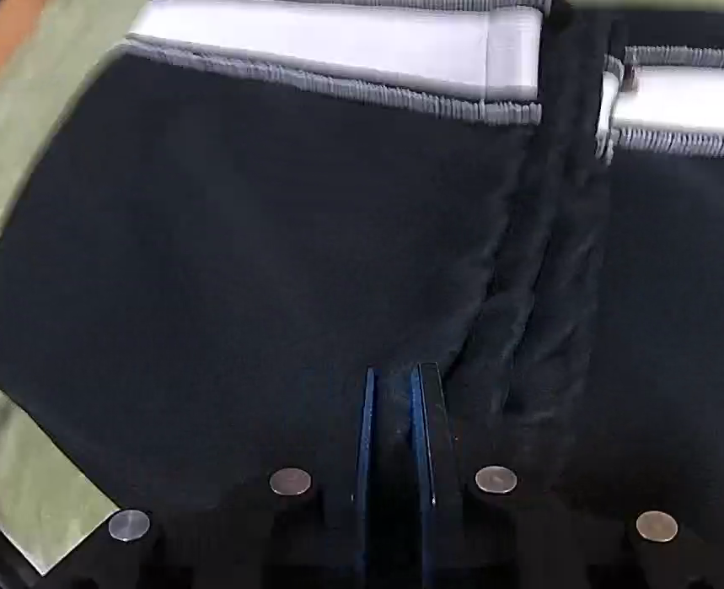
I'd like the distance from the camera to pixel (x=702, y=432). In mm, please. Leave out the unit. 115
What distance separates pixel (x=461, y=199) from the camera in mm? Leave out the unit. 159
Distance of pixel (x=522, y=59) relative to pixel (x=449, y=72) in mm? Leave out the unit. 27
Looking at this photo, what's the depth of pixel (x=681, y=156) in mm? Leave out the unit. 148
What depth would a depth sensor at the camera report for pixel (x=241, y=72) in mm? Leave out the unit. 212
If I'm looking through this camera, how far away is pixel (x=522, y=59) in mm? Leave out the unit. 161
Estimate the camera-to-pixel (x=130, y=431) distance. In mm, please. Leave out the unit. 169
